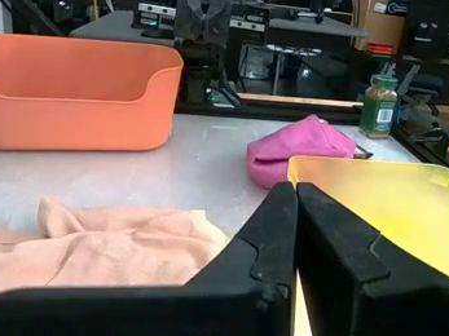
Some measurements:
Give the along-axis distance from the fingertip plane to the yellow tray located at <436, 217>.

About 30 centimeters, forward only.

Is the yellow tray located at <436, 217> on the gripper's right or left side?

Right, no doubt.

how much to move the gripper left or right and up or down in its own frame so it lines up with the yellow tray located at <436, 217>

The gripper should go 19 centimeters right and 20 centimeters down.

